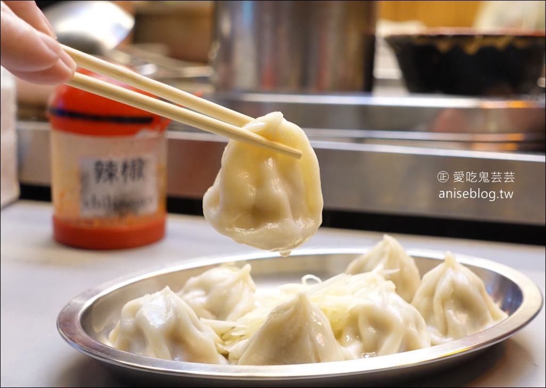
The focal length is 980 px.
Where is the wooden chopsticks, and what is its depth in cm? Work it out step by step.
Position in the image: (164, 108)
Endpoints: (63, 48), (300, 153)
Apparent span = √((300 − 63)² + (153 − 48)²) = 259 px
Real span ≈ 11.4 cm
Depth = focal length × real span / apparent span = 980 × 11.4 / 259 = 43.1 cm
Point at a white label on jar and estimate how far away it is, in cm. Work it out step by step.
Position in the image: (118, 186)
Endpoints: (81, 191), (156, 181)
Apparent span = √((156 − 81)² + (191 − 181)²) = 76 px
Real span ≈ 4.9 cm
Depth = focal length × real span / apparent span = 980 × 4.9 / 76 = 63.2 cm
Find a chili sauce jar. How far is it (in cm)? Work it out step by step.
Position in the image: (106, 170)
Endpoints: (87, 70), (121, 247)
Apparent span = √((121 − 87)² + (247 − 70)²) = 180 px
Real span ≈ 11.6 cm
Depth = focal length × real span / apparent span = 980 × 11.6 / 180 = 63.2 cm
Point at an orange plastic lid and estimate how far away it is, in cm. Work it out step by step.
Position in the image: (99, 112)
Endpoints: (48, 104), (168, 123)
Apparent span = √((168 − 48)² + (123 − 104)²) = 121 px
Real span ≈ 7.7 cm
Depth = focal length × real span / apparent span = 980 × 7.7 / 121 = 62.4 cm
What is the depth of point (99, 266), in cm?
61.4
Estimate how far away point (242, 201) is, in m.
0.458
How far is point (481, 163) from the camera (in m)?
0.667
